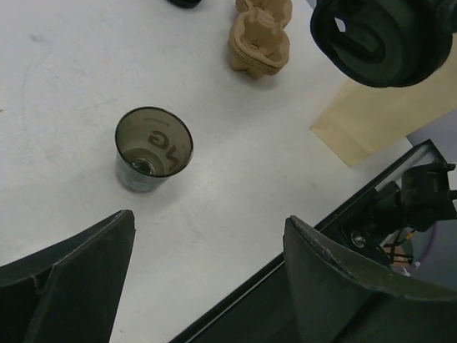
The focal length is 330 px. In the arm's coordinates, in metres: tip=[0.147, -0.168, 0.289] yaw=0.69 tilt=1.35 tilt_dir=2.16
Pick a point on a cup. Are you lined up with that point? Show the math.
Cup: pixel (152, 137)
Going straight down, the gripper lands at: (114, 289)
Error right in the picture ≈ 0.014 m
Error up in the picture ≈ 0.185 m
Picture right, in the arm's axes = (cos(yaw), sin(yaw)) = (cos(0.69), sin(0.69)) = (0.771, 0.637)
Picture up, in the arm's axes = (-sin(yaw), cos(yaw)) = (-0.637, 0.771)
Move = error right × picture right + error up × picture up = 0.014 × (0.771, 0.637) + 0.185 × (-0.637, 0.771) = (-0.107, 0.152) m
Goal = tip + move = (0.147, -0.168) + (-0.107, 0.152) = (0.040, -0.016) m
Distance to move = √((-0.107)² + 0.152²) = 0.186 m
Lined up (within 0.02 m)? 0.186 ≥ 0.02, so no
